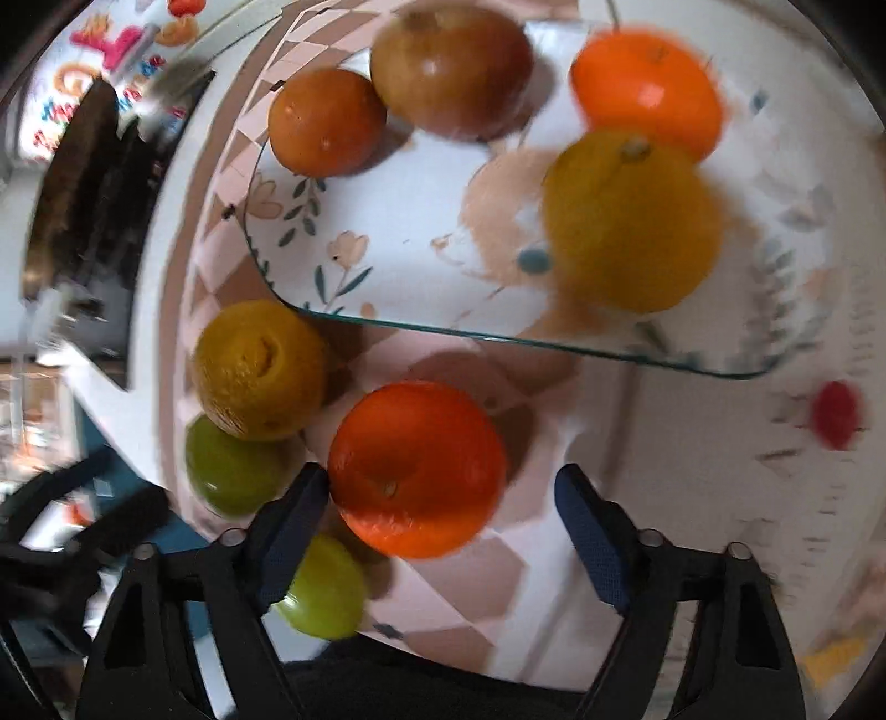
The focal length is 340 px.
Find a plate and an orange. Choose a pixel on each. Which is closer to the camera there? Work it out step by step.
Plate: at (432, 238), depth ≈ 13.4 cm
Orange: at (416, 458), depth ≈ 9.7 cm
Comparison: 9.7 < 13.4
Answer: orange
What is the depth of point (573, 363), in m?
0.13
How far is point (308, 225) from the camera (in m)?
0.15
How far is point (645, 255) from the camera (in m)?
0.07
